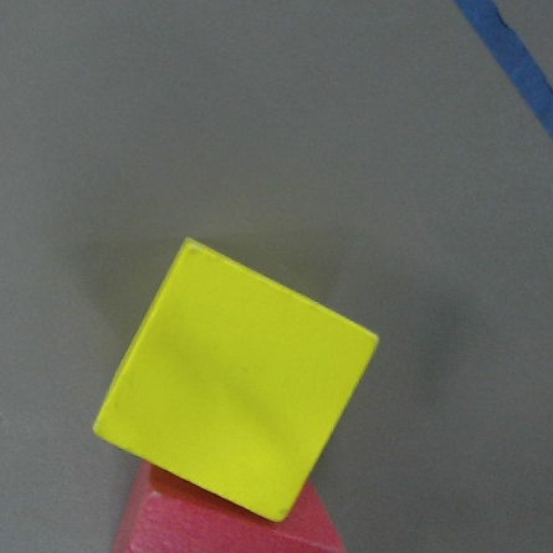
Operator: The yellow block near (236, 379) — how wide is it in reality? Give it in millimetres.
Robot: about 50 millimeters
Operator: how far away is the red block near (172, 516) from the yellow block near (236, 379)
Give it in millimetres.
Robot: about 33 millimeters
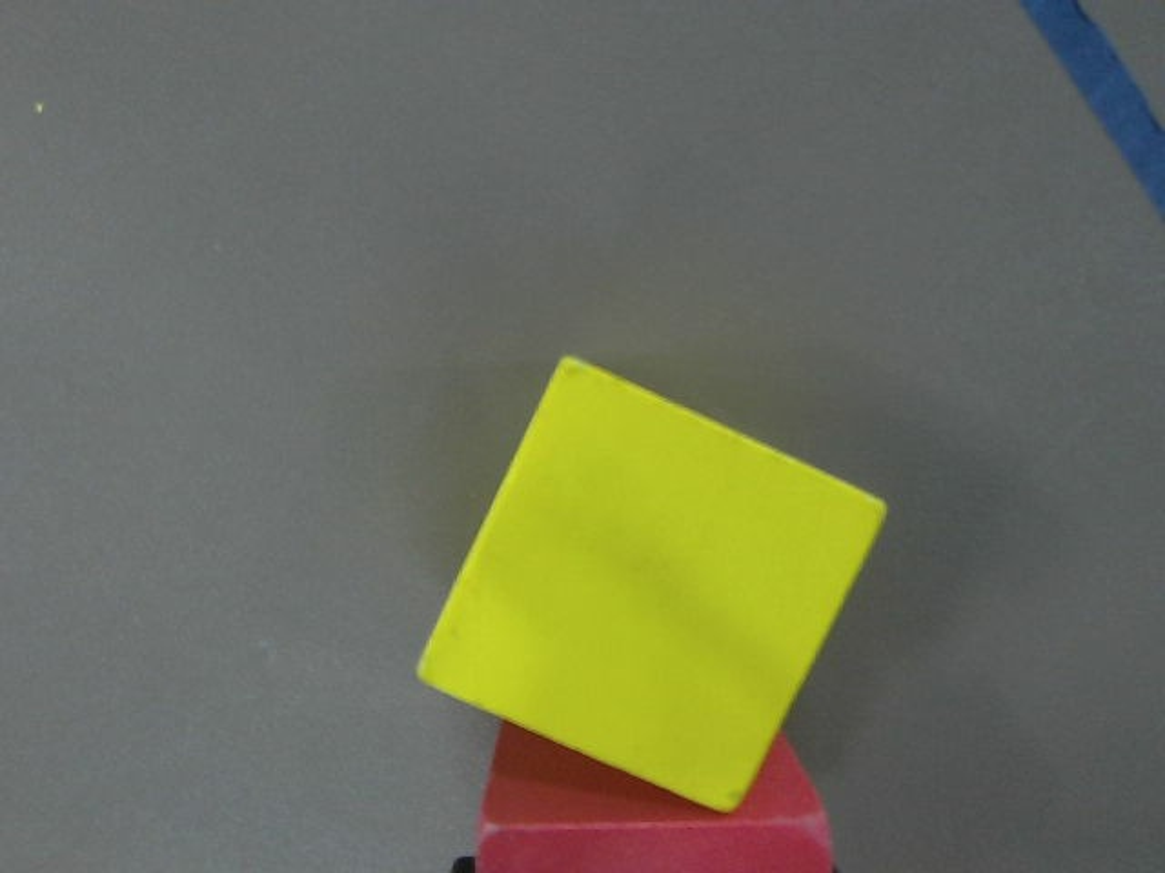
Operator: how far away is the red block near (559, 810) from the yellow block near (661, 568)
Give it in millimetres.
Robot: about 37 millimeters
